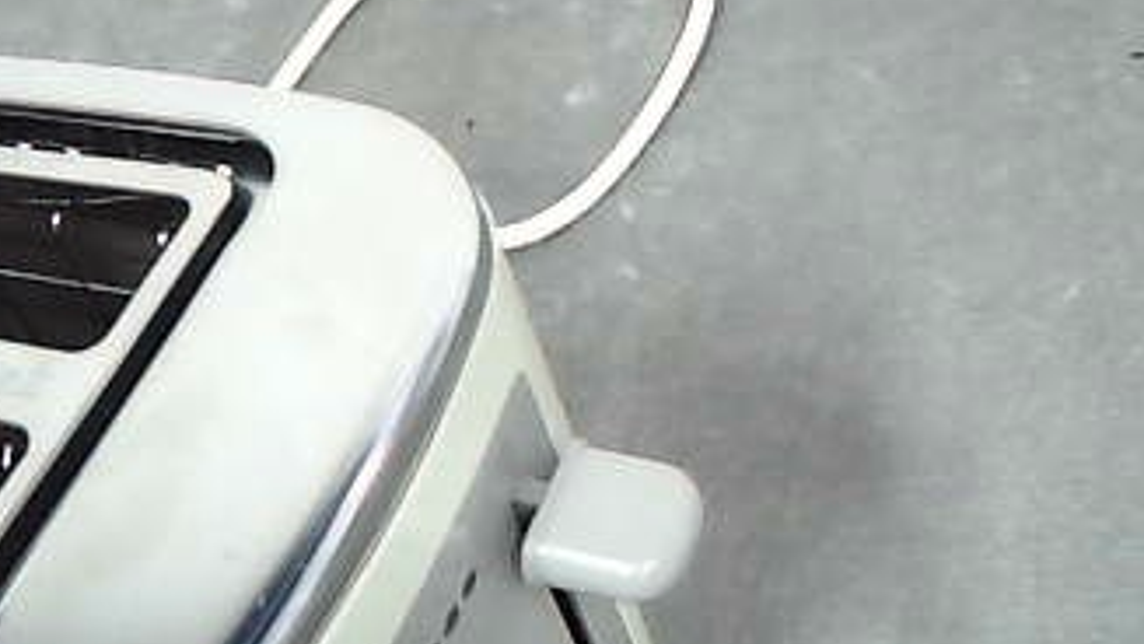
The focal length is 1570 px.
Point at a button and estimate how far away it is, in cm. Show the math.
Pixel: (617, 519)
Endpoints: (541, 510), (695, 545)
Apparent span = √((695 - 541)² + (545 - 510)²) = 158 px
True span ≈ 2.8 cm
Distance = focal length · true span / apparent span = 1570 · 2.8 / 158 = 27.8 cm
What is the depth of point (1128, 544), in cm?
40.4
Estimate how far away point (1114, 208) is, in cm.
47.0
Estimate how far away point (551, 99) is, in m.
0.556
